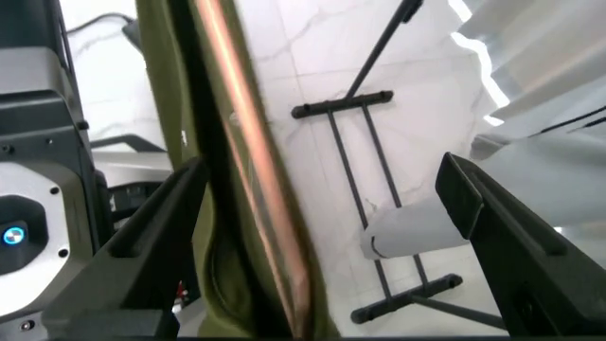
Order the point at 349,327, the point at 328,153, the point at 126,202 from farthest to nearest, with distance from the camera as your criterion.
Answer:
the point at 328,153 > the point at 349,327 > the point at 126,202

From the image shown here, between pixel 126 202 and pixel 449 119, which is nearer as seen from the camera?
pixel 126 202

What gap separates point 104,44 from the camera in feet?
3.50

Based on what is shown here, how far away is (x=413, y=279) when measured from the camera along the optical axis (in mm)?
1036

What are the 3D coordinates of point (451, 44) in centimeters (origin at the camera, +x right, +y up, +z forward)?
(66.7, 56.4, 135.9)

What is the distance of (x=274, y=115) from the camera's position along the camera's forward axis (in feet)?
3.66

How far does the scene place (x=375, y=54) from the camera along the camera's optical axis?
2.846 feet

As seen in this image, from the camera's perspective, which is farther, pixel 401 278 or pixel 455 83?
pixel 455 83

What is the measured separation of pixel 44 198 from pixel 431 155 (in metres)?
1.17

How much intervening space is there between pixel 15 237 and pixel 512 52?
1.53 meters

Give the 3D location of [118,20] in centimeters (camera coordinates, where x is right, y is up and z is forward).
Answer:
(-66.8, 54.5, 109.9)

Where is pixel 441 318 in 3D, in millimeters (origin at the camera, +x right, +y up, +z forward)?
(472, -504, 1025)

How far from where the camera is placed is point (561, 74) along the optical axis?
1.03 m

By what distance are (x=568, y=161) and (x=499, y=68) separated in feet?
3.67

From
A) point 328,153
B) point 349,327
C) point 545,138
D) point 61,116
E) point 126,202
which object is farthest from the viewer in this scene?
point 328,153

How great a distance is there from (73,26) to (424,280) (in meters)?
1.51

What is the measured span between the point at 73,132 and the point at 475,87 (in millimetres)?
1446

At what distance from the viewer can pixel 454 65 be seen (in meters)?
1.33

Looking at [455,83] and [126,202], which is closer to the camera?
[126,202]

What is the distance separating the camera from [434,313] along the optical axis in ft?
3.36

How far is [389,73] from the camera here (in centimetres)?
125.2

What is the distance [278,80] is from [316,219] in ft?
1.76

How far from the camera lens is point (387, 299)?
3.266 ft
